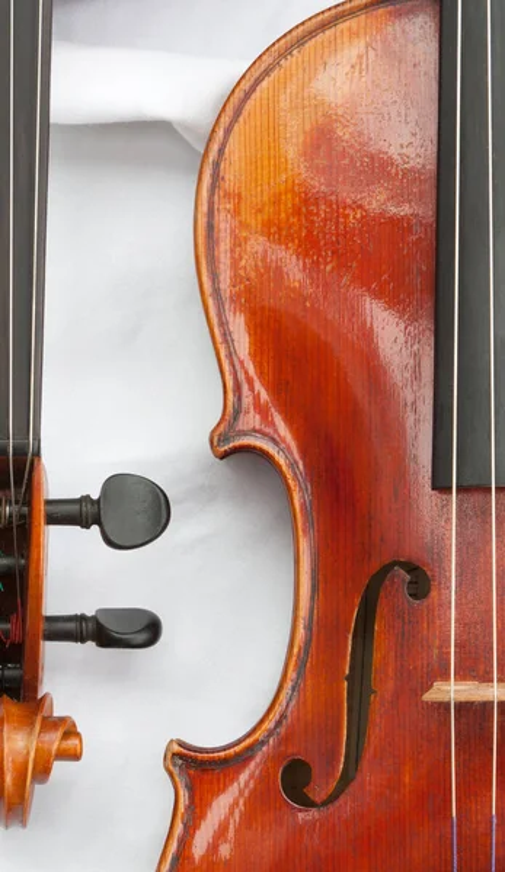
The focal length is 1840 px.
<question>How wide do my fingers need to spread to hold the black tuning peg at x=118, y=512?
a. 1.0 cm b. 2.1 cm</question>
<answer>b</answer>
<question>Camera distance of the black tuning peg at x=118, y=512?
a. 51.6 cm b. 29.5 cm</question>
<answer>a</answer>
<question>What does the f-hole at x=357, y=686 measure lengthwise?
a. 7.7 cm b. 5.3 cm c. 11.1 cm</question>
<answer>a</answer>
